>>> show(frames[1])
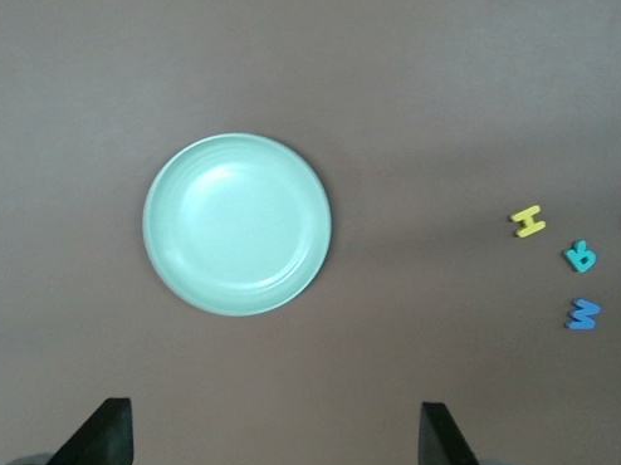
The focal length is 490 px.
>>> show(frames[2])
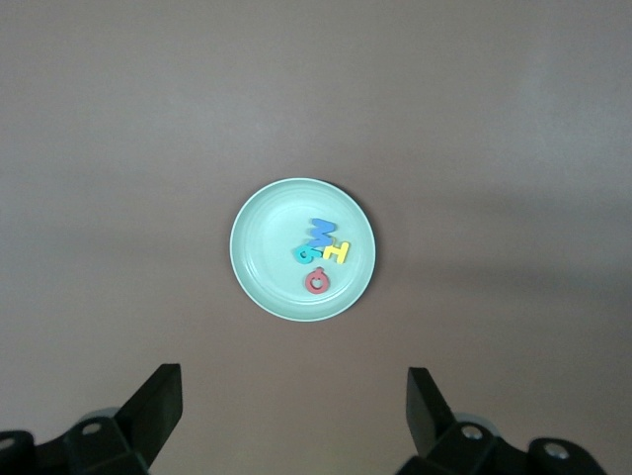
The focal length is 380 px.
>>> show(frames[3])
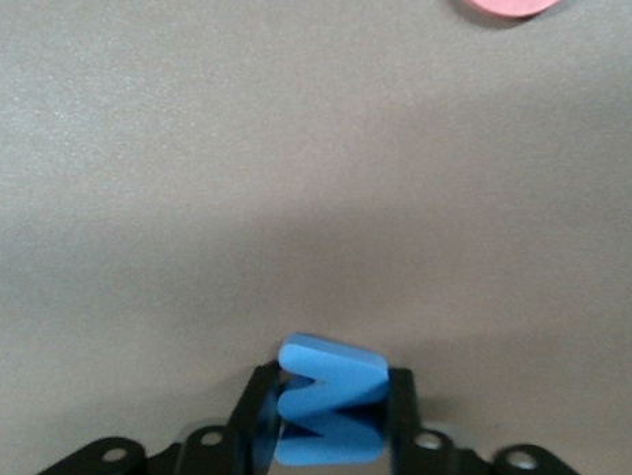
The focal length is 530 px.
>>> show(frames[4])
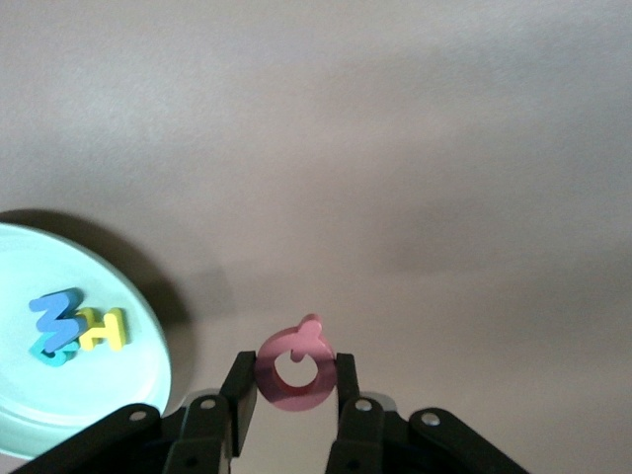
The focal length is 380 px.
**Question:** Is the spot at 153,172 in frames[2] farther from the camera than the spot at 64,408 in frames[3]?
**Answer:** Yes.

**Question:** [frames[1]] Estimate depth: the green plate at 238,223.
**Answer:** About 0.547 metres.

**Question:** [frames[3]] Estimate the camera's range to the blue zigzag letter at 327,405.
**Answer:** About 0.153 metres.

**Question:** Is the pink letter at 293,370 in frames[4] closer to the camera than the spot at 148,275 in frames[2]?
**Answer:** Yes.

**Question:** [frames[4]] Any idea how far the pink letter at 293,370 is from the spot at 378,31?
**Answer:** About 0.238 metres.

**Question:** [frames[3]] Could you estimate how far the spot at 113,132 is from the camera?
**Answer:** About 0.150 metres.

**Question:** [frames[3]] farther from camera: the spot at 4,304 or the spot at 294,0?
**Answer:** The spot at 4,304.

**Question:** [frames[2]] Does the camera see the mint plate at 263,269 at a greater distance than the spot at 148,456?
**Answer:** Yes.

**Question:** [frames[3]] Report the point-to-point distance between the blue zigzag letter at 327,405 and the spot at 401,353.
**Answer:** About 0.026 metres.

